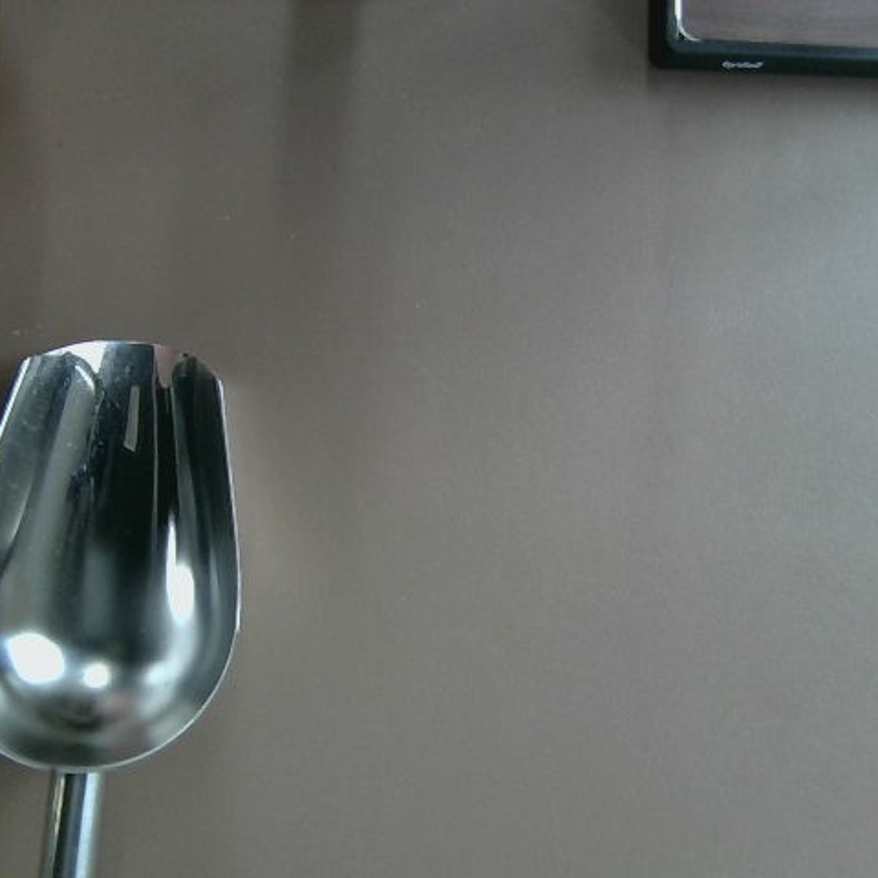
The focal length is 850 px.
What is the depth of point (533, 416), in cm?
33.2
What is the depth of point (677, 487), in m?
0.337
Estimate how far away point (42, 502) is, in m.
0.293
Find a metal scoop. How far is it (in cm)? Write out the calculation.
Location: (92, 602)
Endpoints: (43, 766), (170, 350)
Span in the image = sqrt((170 - 43)^2 + (766 - 350)^2) = 435 px
True span ≈ 14.7 cm
Depth = focal length * true span / span in the image = 850 * 14.7 / 435 = 28.7 cm
